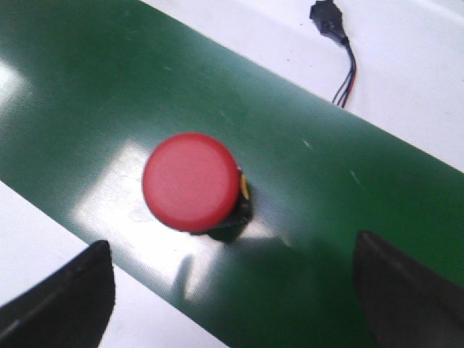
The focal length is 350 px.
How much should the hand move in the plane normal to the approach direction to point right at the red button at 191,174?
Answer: Left: 15 millimetres, up: 26 millimetres.
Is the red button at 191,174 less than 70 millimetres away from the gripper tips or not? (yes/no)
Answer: Yes.
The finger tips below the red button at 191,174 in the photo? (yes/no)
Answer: Yes.
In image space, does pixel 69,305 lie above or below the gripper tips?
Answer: Below.
